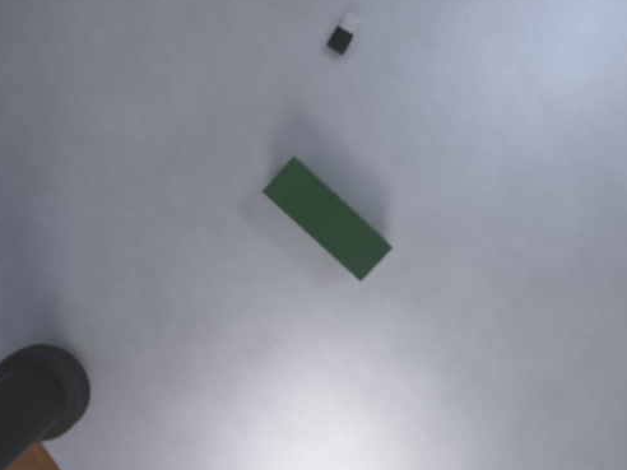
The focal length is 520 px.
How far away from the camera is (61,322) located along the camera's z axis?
1.630 feet

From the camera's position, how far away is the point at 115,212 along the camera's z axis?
48.2 centimetres

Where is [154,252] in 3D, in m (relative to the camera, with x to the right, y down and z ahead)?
(-0.147, 0.017, 0.485)

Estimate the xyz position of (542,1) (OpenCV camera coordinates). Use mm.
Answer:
(196, -200, 446)

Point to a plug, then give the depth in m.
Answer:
(343, 33), 0.442 m

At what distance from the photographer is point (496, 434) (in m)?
0.50

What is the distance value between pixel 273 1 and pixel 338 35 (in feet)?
0.22

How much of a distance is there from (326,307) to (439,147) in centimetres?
17.8

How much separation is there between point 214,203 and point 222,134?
0.205ft

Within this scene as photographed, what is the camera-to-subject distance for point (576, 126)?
458mm

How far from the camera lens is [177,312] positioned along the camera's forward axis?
19.36 inches

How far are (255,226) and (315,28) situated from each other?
182 millimetres

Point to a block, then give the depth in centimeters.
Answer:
(328, 218), 42.1 centimeters

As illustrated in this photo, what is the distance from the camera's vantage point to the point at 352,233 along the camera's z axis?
42.1 centimetres

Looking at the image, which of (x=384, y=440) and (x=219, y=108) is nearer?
(x=219, y=108)

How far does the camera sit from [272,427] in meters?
0.50

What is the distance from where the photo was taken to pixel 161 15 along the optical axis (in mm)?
459
